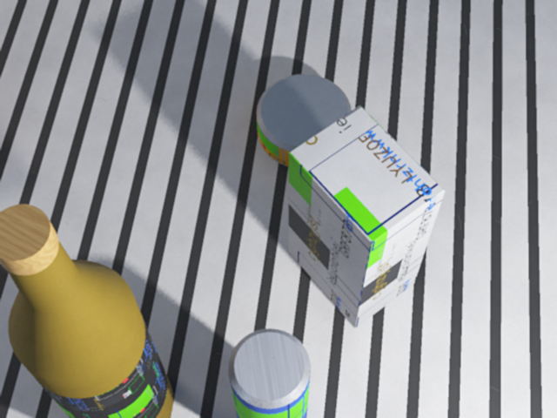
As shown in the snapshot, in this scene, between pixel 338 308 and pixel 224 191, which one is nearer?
pixel 338 308

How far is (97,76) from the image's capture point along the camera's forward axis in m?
0.820

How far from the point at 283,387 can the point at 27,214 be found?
0.688ft

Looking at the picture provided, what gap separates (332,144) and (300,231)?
102 millimetres

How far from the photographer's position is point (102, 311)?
1.561 ft

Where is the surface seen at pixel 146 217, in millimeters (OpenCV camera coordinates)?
(-116, 7, 747)

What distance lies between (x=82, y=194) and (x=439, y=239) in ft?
1.040

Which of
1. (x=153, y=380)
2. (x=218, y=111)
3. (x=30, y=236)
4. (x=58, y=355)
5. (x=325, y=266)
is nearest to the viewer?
(x=30, y=236)

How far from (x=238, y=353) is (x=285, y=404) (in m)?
0.044

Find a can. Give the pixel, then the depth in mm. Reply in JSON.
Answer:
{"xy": [270, 375], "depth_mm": 542}

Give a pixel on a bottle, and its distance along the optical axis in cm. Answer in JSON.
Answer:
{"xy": [78, 326], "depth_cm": 46.6}

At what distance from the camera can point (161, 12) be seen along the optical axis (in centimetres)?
85.6

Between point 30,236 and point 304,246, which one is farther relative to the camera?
point 304,246

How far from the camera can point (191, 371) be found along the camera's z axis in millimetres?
681

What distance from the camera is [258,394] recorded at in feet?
1.758

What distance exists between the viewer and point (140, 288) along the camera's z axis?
2.347 ft

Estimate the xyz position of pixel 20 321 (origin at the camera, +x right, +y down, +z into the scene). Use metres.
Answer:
(-0.143, 0.062, 0.472)

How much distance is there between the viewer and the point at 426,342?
691mm

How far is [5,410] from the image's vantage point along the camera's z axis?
66.8cm
